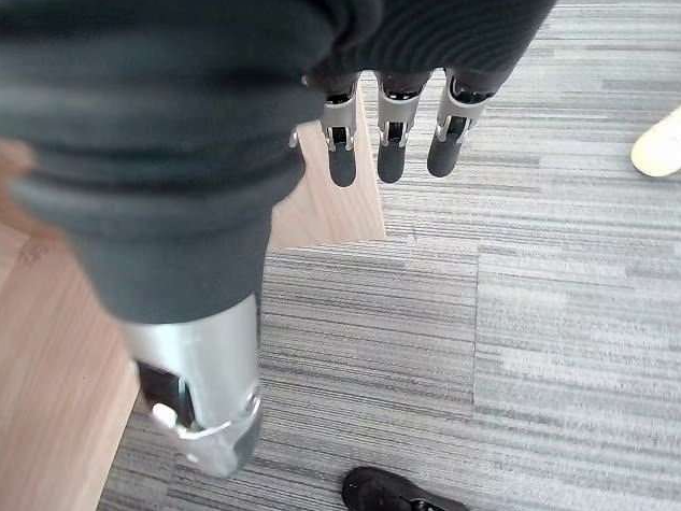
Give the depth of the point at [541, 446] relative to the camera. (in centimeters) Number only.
50.0
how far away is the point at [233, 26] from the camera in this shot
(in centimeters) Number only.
4.4
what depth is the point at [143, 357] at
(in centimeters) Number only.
6.3
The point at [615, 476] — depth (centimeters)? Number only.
47.6
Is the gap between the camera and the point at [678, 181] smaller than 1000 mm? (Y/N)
Y
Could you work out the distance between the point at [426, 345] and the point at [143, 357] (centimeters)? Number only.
55.7
